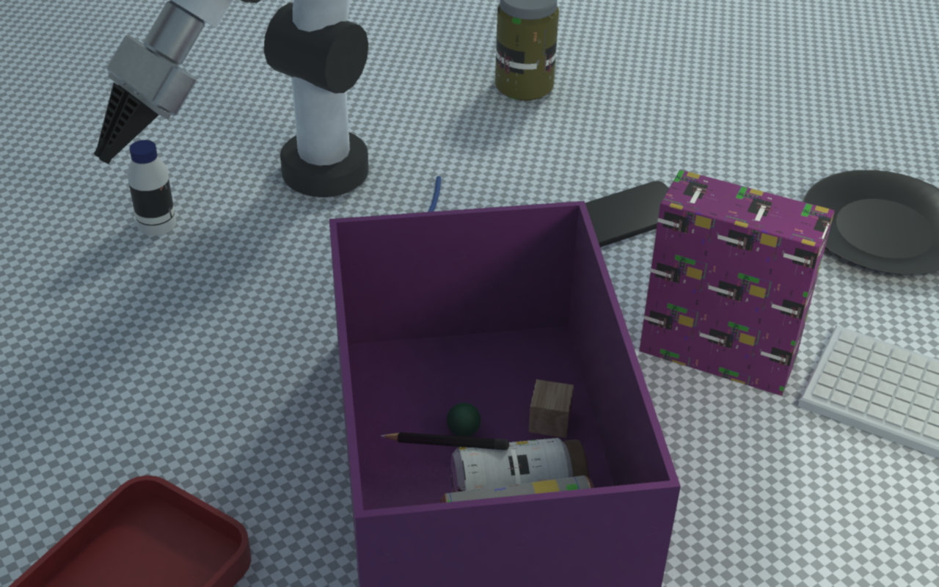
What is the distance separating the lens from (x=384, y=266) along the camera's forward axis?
131.2 cm

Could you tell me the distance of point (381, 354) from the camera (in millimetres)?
1365

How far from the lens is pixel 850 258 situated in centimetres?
147.8

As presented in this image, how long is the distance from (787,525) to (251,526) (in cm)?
50.5

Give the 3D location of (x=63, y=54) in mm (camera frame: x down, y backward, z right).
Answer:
(-342, -1823, -582)

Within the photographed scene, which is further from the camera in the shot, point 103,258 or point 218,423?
point 103,258

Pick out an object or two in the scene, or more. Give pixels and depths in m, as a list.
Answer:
- ball [463, 420]: 1.255 m
- plate [881, 219]: 1.556 m

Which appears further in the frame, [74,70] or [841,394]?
[74,70]

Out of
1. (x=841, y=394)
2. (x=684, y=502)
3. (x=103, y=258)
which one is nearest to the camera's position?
(x=684, y=502)

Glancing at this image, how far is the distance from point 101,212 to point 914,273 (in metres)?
0.96

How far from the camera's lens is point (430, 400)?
1.32 meters

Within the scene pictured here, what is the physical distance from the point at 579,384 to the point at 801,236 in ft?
0.92

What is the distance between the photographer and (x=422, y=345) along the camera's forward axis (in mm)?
1377

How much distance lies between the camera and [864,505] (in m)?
1.22

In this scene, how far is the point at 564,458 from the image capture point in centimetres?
115.8

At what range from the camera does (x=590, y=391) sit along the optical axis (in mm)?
1308

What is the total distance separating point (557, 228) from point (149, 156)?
48.7 cm

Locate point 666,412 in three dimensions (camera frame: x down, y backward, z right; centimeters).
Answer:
(12.3, -131.2, 20.3)
